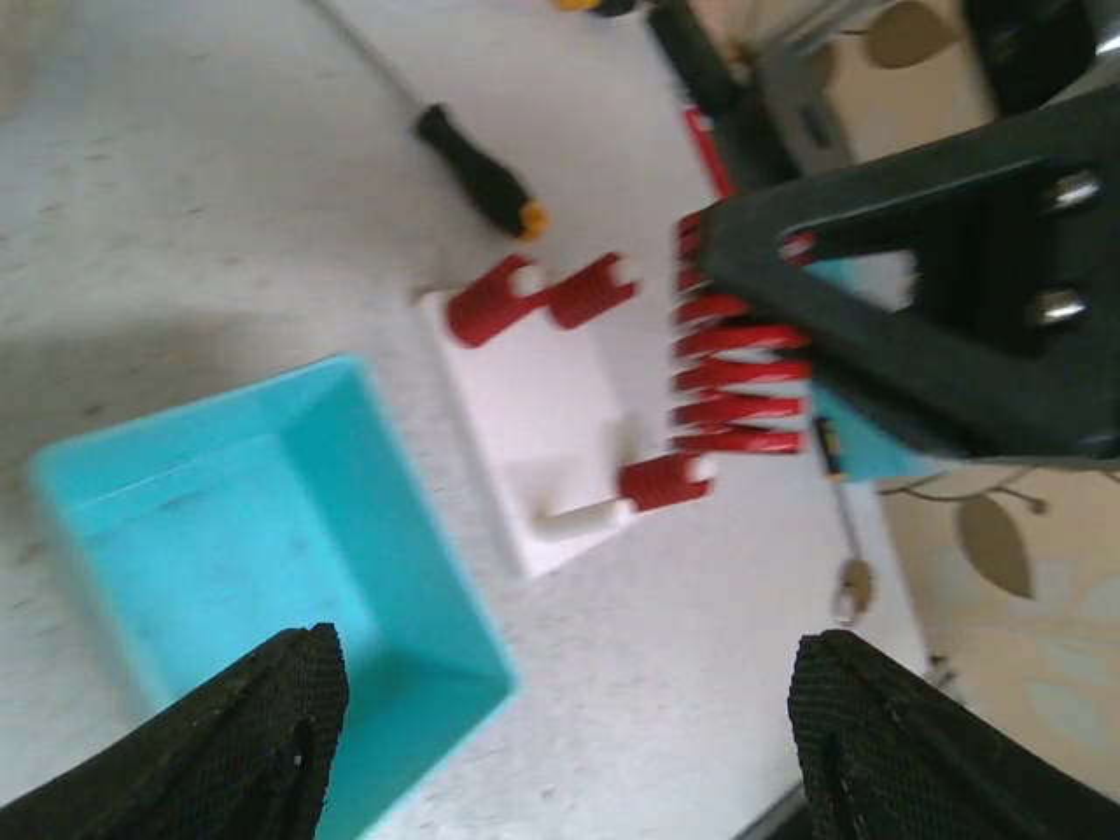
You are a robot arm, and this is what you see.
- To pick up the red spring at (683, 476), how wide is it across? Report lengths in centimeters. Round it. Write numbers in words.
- three centimetres
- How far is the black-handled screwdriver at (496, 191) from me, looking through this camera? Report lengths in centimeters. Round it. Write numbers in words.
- forty-one centimetres
